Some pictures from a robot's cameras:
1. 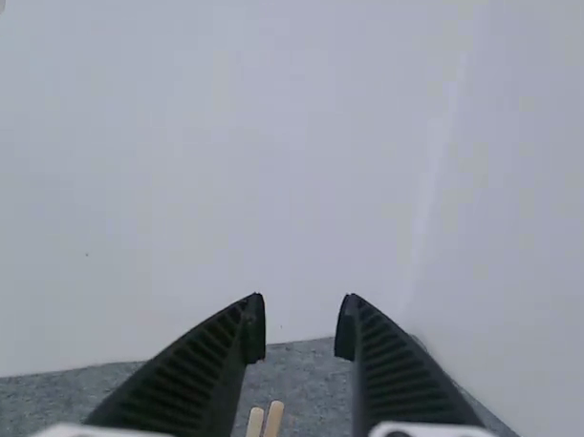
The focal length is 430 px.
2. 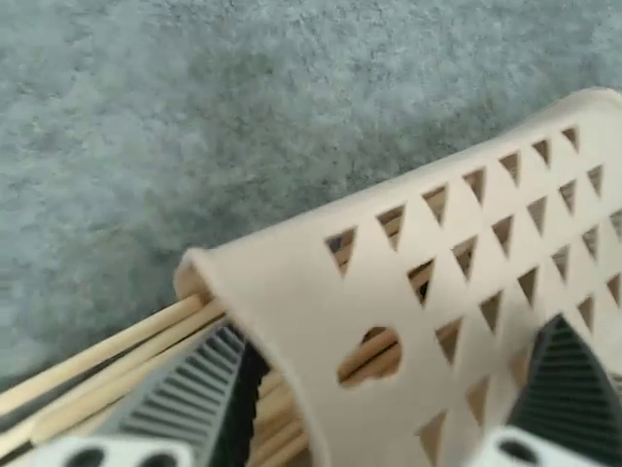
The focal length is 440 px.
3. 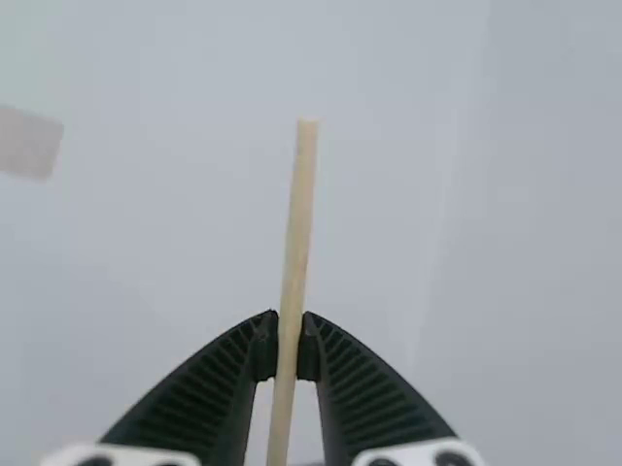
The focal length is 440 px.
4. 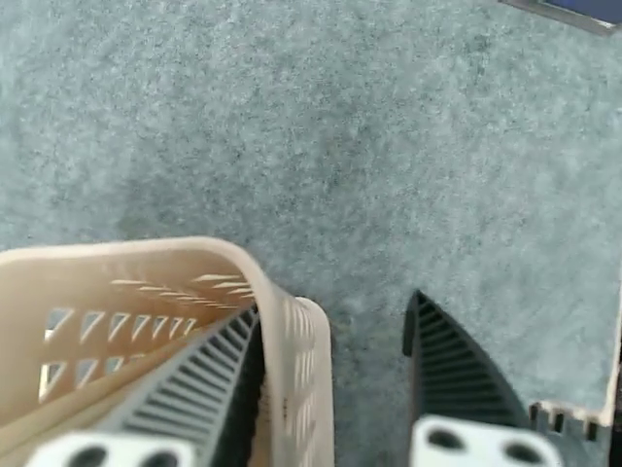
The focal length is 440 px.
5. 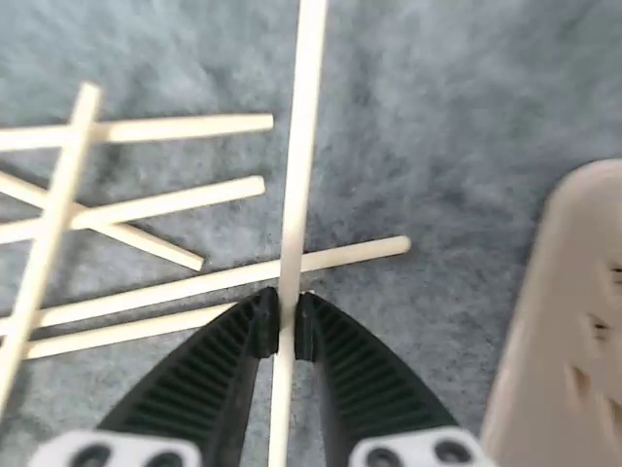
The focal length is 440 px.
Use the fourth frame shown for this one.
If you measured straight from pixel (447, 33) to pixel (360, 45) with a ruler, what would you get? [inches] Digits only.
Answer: 2
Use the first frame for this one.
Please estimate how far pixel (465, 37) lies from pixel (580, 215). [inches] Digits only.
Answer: 9
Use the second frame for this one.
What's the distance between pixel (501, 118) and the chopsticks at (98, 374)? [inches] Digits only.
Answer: 9
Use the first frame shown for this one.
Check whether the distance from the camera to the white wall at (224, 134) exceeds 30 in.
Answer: no
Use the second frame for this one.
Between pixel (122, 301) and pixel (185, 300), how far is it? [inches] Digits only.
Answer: 1
